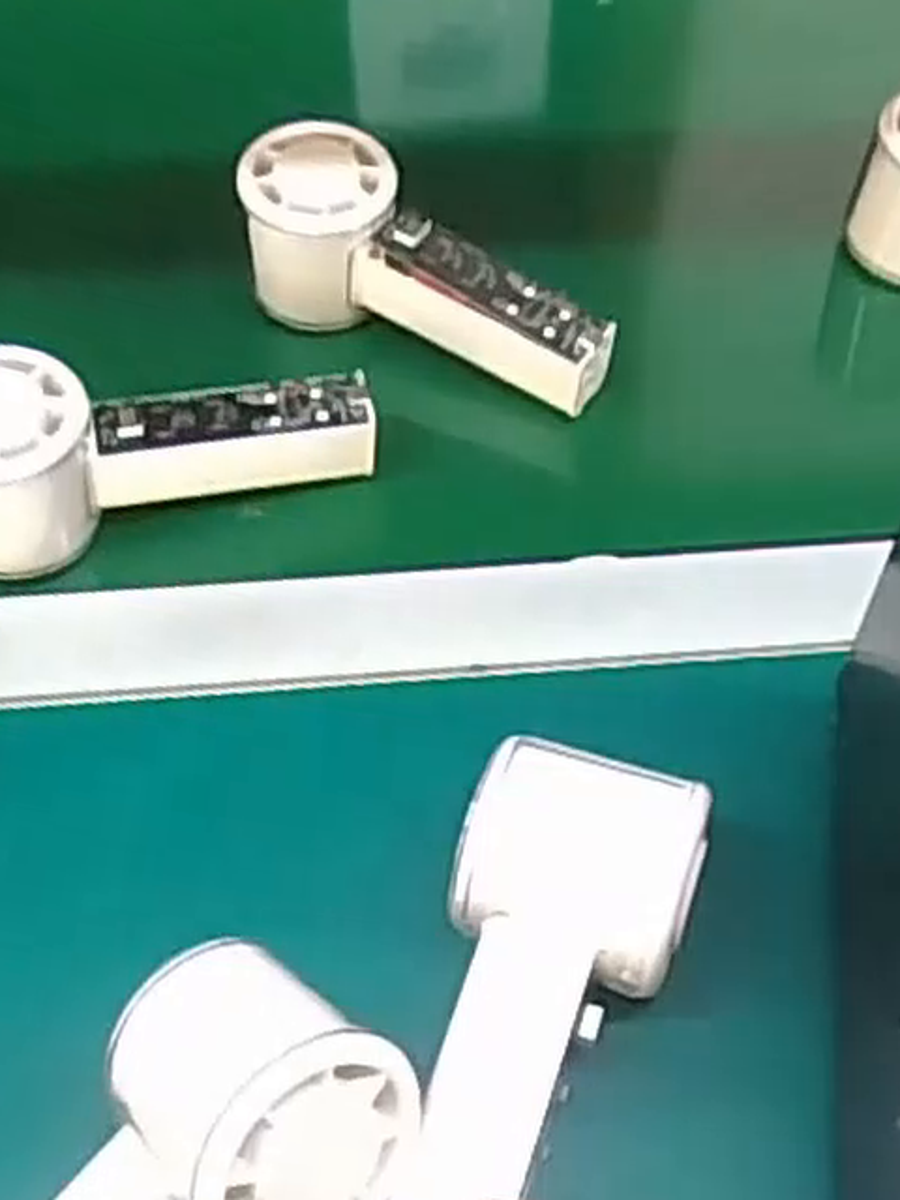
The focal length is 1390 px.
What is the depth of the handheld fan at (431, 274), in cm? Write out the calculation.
Endpoints: (239, 203), (613, 323)
True size ≈ 14.6 cm
Size in pixels = √((613 − 239)² + (323 − 203)²) = 393 px
Distance from the camera = focal length × true size ÷ size in pixels = 1390 × 14.6 ÷ 393 = 51.6 cm
